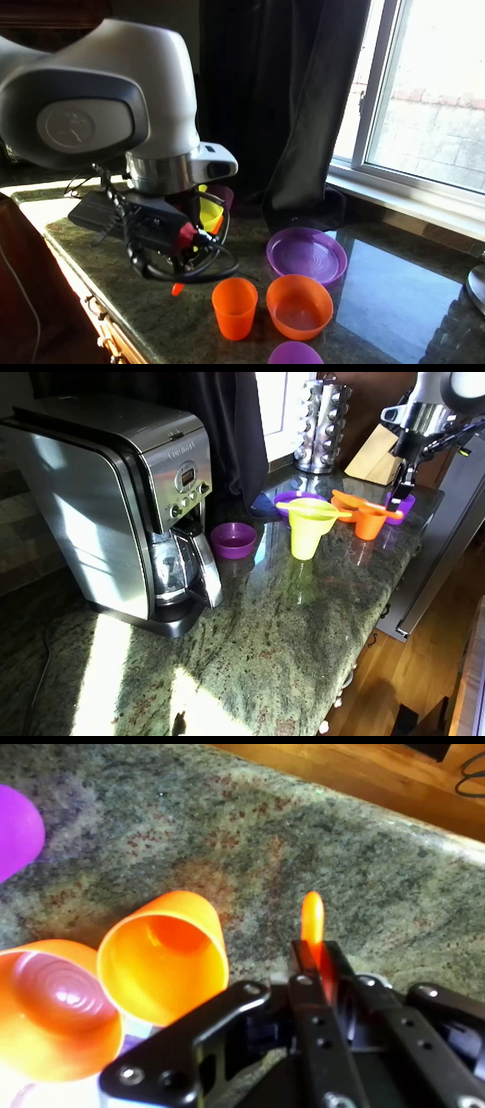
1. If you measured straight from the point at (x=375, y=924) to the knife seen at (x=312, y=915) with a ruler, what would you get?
About 15.4 centimetres.
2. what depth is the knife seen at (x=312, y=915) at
Estimated at 16.3 centimetres.
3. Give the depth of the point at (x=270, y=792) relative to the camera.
I'd say 26.1 centimetres.
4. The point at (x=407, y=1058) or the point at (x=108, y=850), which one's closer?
the point at (x=407, y=1058)
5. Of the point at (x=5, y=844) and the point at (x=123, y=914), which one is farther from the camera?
The farther one is the point at (x=123, y=914).
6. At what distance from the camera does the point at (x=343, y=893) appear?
It's about 28.8 centimetres away.
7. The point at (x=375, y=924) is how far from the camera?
I'd say 29.7 centimetres.
